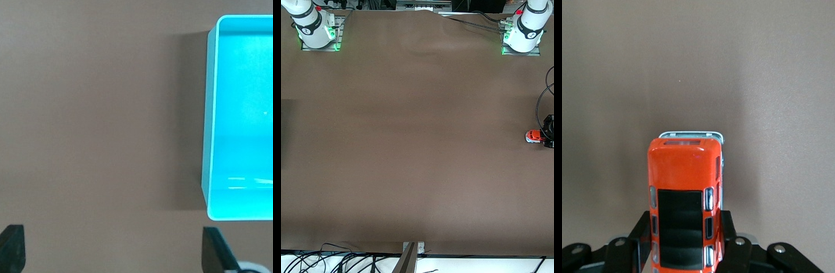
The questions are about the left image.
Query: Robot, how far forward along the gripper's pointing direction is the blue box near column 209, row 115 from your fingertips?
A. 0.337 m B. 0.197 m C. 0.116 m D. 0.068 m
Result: A
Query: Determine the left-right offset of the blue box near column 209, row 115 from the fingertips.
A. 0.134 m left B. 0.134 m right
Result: B
